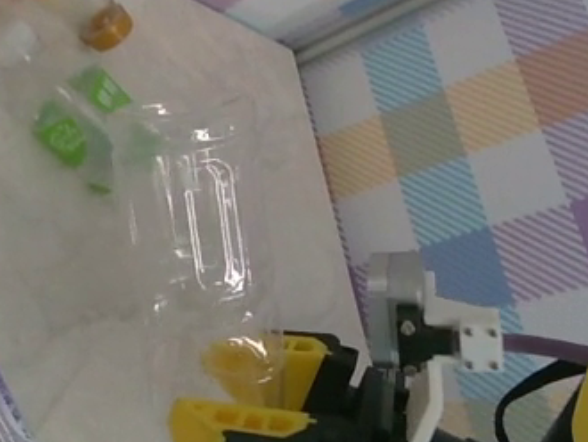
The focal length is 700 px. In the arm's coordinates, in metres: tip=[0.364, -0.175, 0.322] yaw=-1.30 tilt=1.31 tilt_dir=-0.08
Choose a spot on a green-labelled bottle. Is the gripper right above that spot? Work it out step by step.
Green-labelled bottle: at (86, 125)
Where the gripper would land: left of the picture
Offset right in the picture ≈ 0.161 m
Offset up in the picture ≈ 0.278 m
Picture right, in the arm's axes = (cos(yaw), sin(yaw)) = (cos(-1.30), sin(-1.30)) = (0.267, -0.964)
Picture up, in the arm's axes = (-sin(yaw), cos(yaw)) = (0.964, 0.267)
Move = offset right * picture right + offset up * picture up = 0.161 * (0.267, -0.964) + 0.278 * (0.964, 0.267) = (0.311, -0.081) m
Goal = tip + move = (0.364, -0.175) + (0.311, -0.081) = (0.675, -0.256) m
Distance to move = sqrt(0.311^2 + (-0.081)^2) = 0.321 m
Lined up (within 0.02 m)? 0.321 >= 0.02, so no
